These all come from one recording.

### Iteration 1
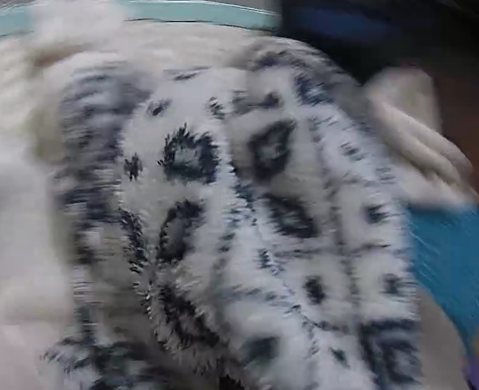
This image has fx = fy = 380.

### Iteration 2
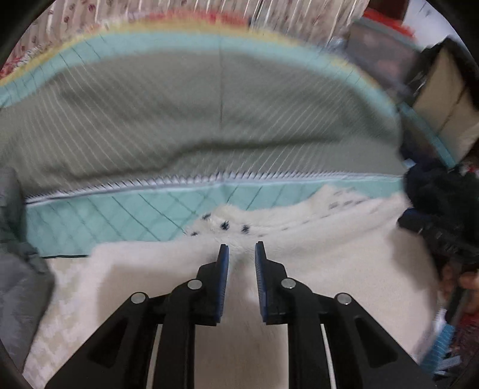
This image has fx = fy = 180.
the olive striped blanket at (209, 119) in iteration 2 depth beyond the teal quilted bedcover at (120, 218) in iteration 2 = 6.5 centimetres
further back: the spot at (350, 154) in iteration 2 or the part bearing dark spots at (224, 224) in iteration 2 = The spot at (350, 154) in iteration 2
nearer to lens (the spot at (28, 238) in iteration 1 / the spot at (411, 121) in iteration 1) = The spot at (28, 238) in iteration 1
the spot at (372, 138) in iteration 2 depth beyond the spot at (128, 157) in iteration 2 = 22.1 centimetres
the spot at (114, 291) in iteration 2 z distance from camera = 13.1 centimetres
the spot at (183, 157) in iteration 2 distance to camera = 24.5 centimetres
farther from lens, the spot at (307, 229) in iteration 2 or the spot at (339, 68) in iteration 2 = The spot at (339, 68) in iteration 2
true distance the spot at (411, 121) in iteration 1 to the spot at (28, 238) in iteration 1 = 34.6 centimetres
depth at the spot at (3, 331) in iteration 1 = 13.6 centimetres
